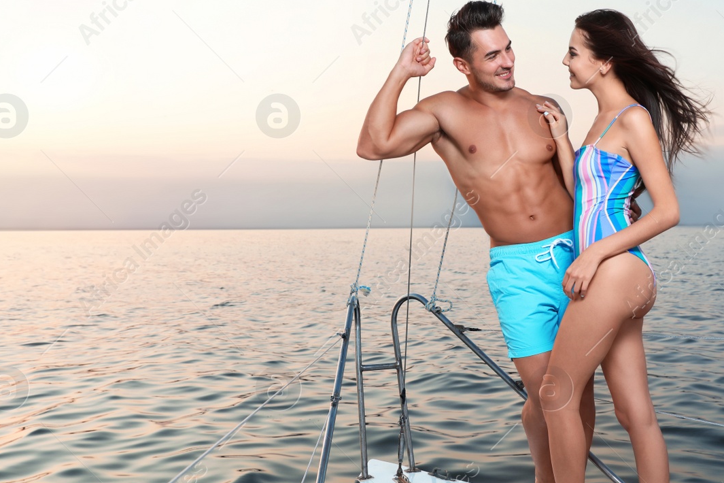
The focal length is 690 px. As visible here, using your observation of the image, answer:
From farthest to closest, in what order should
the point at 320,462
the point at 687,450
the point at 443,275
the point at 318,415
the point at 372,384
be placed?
1. the point at 443,275
2. the point at 372,384
3. the point at 318,415
4. the point at 687,450
5. the point at 320,462

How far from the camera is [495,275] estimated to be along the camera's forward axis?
2497mm

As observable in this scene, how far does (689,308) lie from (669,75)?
9.94 metres

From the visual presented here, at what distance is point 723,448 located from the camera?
4.72 metres

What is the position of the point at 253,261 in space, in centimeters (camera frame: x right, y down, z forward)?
(-440, 82, 2862)

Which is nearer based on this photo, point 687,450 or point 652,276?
point 652,276

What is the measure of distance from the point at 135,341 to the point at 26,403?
11.6ft

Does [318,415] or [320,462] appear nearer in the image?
[320,462]

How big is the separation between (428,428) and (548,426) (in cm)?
349

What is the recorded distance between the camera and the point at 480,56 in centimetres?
247

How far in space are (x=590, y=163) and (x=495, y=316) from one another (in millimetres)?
8165

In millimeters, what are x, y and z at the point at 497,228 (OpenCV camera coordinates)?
(498, -46, 2493)

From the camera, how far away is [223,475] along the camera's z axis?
4.76 meters

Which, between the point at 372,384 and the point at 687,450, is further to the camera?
the point at 372,384

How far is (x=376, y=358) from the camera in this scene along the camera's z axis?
8.02 metres

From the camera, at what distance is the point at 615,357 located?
7.03 feet

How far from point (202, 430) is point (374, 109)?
161 inches

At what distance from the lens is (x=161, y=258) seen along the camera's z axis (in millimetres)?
33539

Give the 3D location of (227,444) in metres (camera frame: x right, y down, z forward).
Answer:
(-1.03, 1.57, 5.42)

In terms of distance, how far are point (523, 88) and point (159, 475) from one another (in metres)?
3.63

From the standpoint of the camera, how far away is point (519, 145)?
2.48 meters

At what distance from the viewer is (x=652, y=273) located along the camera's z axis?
2091 millimetres

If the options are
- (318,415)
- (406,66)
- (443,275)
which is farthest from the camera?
(443,275)
